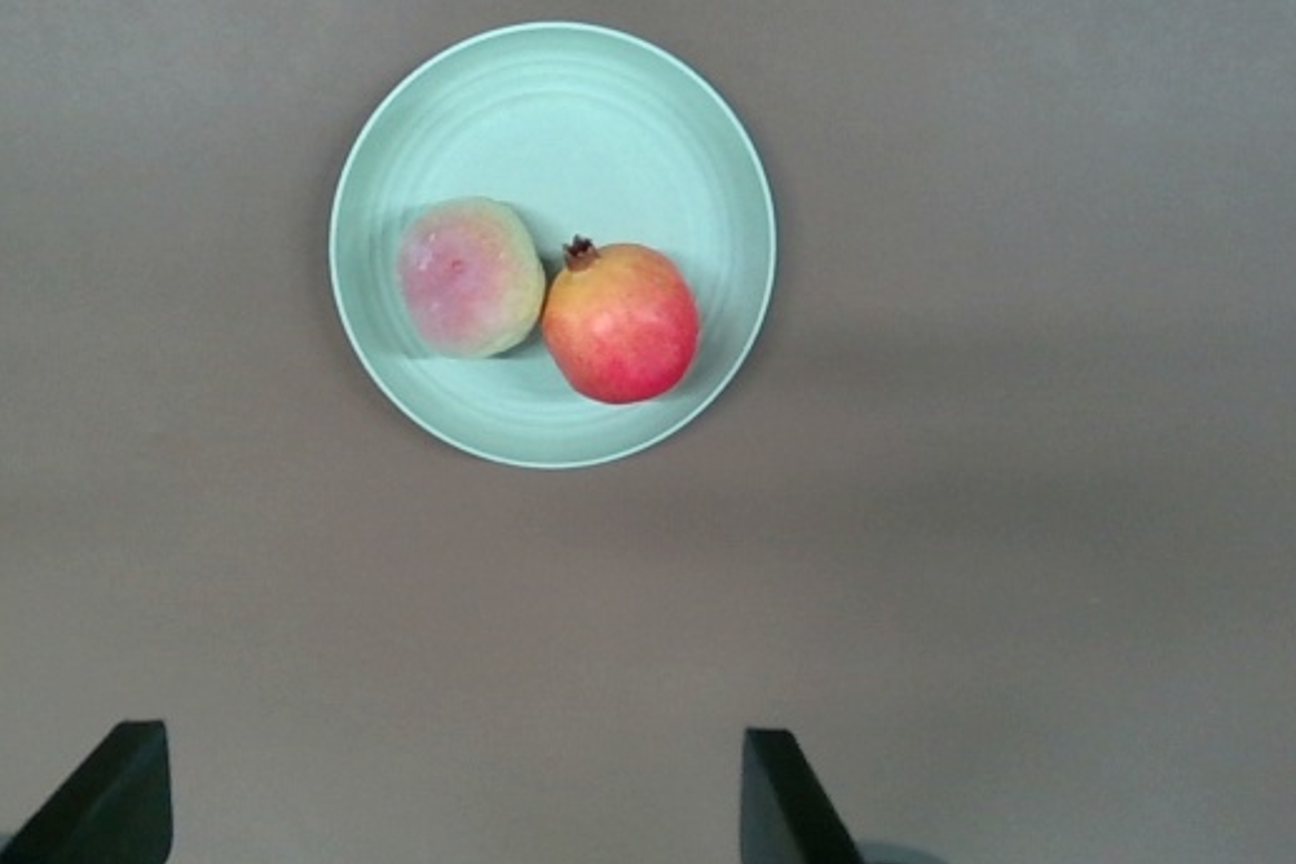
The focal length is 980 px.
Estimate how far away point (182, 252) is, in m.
0.521
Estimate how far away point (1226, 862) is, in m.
0.611
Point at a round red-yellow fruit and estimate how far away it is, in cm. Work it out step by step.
Pixel: (619, 322)
Edges: (602, 401), (641, 245)
Apparent size = √((641 - 602)² + (401 - 245)²) = 161 px
True size ≈ 7.7 cm
Distance from the camera = focal length · true size / apparent size = 980 · 7.7 / 161 = 46.9 cm
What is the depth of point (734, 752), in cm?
59.5
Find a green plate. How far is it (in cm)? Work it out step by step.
Pixel: (563, 121)
Edges: (330, 246), (774, 246)
Apparent size = 774 - 330 = 444 px
True size ≈ 22.4 cm
Distance from the camera = focal length · true size / apparent size = 980 · 22.4 / 444 = 49.4 cm
